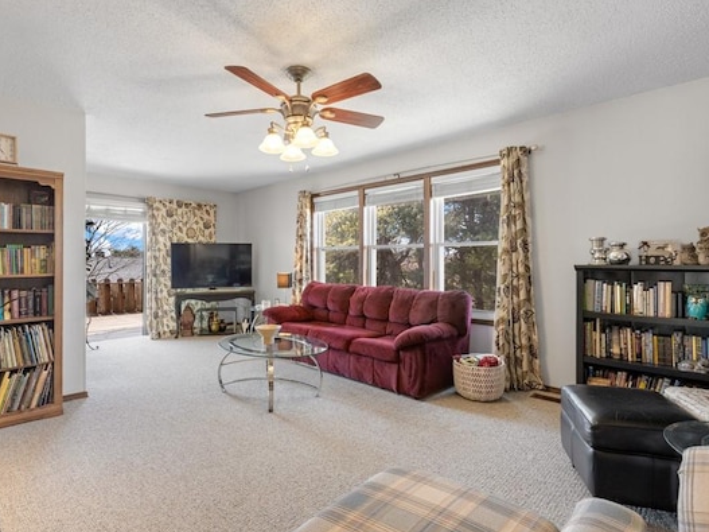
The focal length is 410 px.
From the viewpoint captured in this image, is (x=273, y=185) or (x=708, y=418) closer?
(x=708, y=418)

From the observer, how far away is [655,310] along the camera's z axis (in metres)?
3.11

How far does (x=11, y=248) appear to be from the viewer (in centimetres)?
298

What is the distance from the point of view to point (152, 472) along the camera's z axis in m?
2.28

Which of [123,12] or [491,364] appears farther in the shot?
[491,364]

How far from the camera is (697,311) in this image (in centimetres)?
294

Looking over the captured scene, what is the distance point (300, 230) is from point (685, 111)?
4.47 metres

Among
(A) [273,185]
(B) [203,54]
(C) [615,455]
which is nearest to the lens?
(C) [615,455]

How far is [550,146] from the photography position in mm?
3886

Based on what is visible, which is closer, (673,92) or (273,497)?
(273,497)

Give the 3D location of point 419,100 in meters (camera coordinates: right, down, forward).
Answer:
(0.52, -1.36, 3.39)

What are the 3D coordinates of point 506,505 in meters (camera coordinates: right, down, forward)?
(0.49, 0.77, 1.35)

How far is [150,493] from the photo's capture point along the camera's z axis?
2068 millimetres

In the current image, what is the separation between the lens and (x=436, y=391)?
388cm

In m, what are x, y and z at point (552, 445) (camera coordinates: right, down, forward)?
(1.29, 1.17, 2.76)

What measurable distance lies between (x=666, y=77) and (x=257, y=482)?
3.88m

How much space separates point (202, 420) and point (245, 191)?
5.12m

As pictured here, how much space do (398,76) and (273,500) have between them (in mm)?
2787

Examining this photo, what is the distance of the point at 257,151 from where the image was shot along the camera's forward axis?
4.84m

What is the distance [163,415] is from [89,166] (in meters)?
4.01

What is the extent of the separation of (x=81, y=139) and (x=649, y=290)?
474 cm

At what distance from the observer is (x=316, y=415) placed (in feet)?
10.5

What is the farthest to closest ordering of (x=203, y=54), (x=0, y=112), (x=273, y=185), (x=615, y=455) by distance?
(x=273, y=185) > (x=0, y=112) > (x=203, y=54) > (x=615, y=455)
